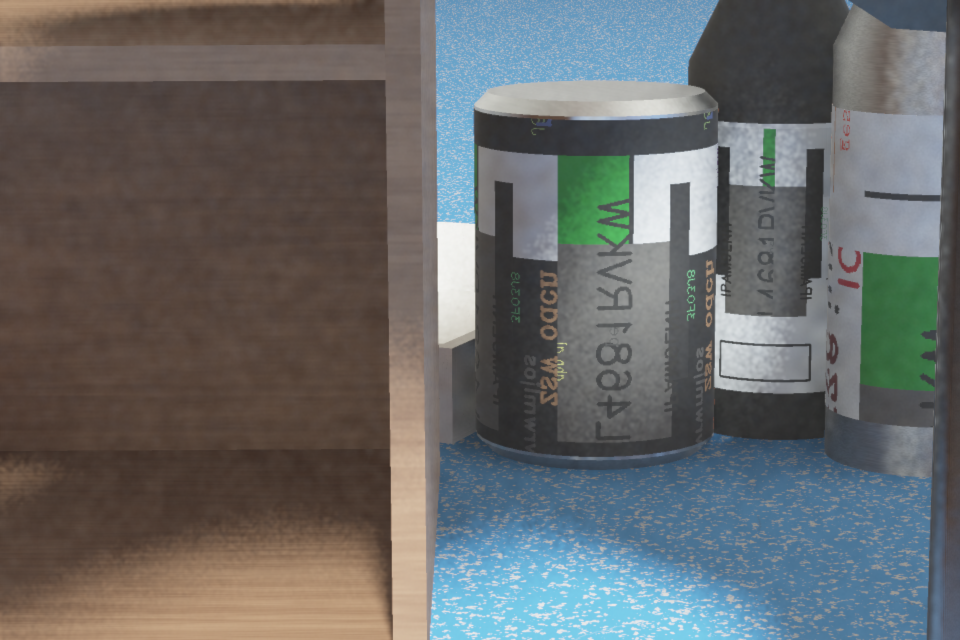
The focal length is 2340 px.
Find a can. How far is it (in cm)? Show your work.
Pixel: (595, 272)
Edges: (596, 81), (596, 469)
Span in the image = 469 − 81 = 388 px
Real span ≈ 12.0 cm
Depth = focal length × real span / span in the image = 2340 × 12.0 / 388 = 72.4 cm
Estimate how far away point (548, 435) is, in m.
0.70
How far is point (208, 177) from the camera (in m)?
0.68
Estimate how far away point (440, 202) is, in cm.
125.1
